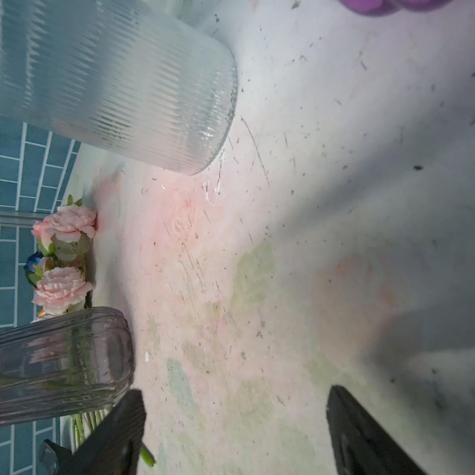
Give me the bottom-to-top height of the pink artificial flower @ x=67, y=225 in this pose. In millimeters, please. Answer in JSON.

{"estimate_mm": 70}

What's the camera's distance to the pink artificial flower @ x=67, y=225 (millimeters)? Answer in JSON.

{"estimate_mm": 405}

